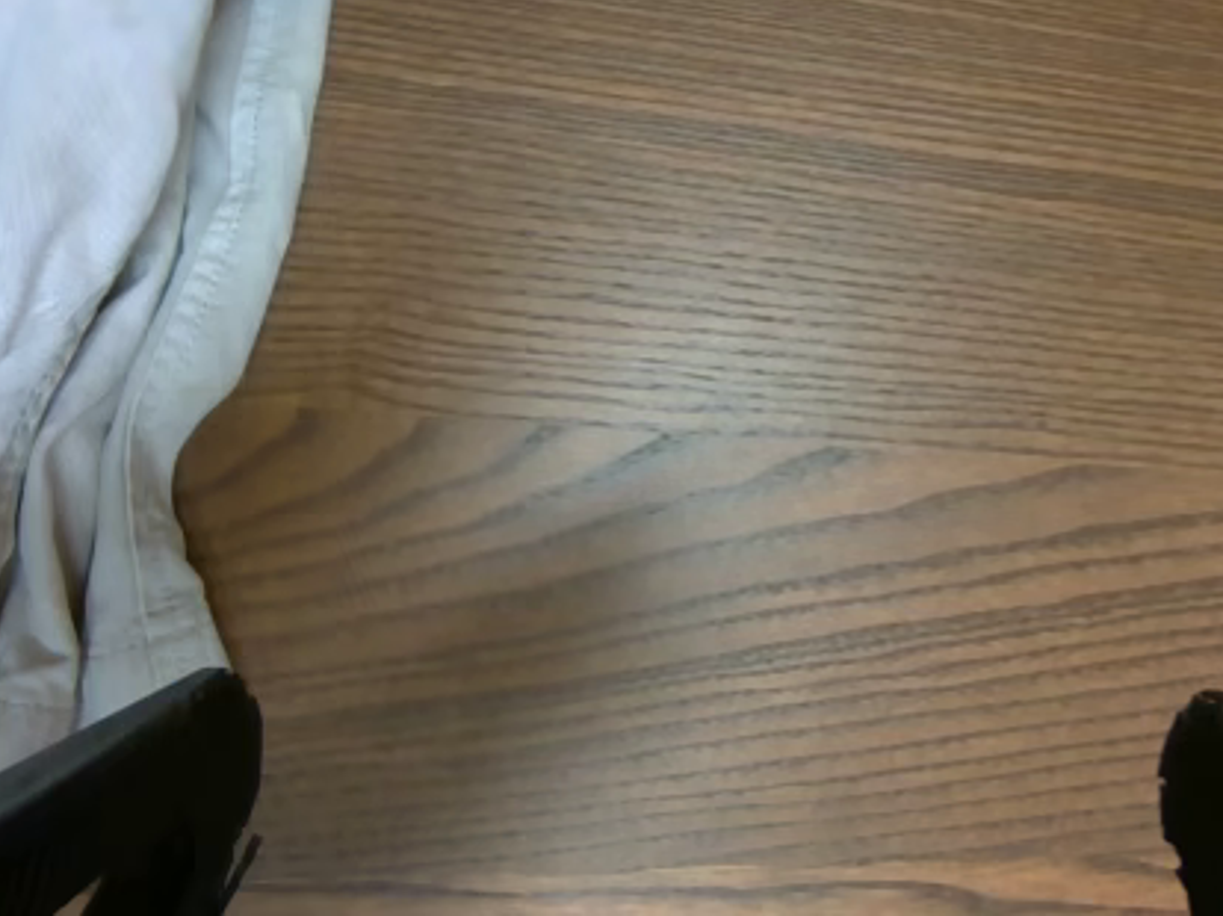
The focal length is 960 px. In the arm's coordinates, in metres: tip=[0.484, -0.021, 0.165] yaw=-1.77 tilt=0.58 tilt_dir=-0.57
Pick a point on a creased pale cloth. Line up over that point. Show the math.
Creased pale cloth: at (48, 10)
Spot straight below the gripper: (565, 560)
Offset right in the image ≈ -0.111 m
Offset up in the image ≈ 0.116 m
Image right, in the arm's axes = (cos(yaw), sin(yaw)) = (cos(-1.77), sin(-1.77)) = (-0.198, -0.980)
Image up, in the arm's axes = (-sin(yaw), cos(yaw)) = (0.980, -0.198)
Move = offset right × image right + offset up × image up = -0.111 × (-0.198, -0.980) + 0.116 × (0.980, -0.198) = (0.136, 0.086) m
Goal = tip + move = (0.484, -0.021) + (0.136, 0.086) = (0.620, 0.065) m
Length of the move = √(0.136² + 0.086²) = 0.161 m
Already lined up (within 0.02 m)? 0.161 ≥ 0.02, so no
